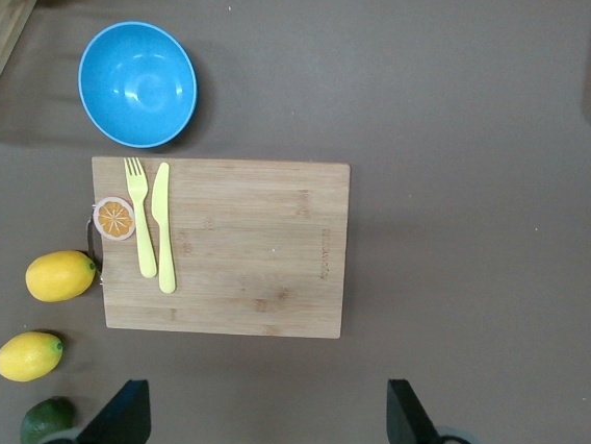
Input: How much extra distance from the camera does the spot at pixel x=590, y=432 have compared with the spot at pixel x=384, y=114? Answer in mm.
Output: Around 77 mm, I think.
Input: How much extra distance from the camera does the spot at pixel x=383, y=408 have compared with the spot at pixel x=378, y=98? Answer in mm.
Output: Around 84 mm, I think.
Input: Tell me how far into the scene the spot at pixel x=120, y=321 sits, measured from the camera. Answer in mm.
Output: 566 mm, roughly.
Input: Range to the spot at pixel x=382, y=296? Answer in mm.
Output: 551 mm from the camera.
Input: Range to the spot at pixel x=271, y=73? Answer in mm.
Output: Estimated at 499 mm.
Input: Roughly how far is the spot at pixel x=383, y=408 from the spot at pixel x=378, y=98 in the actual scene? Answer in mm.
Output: 435 mm
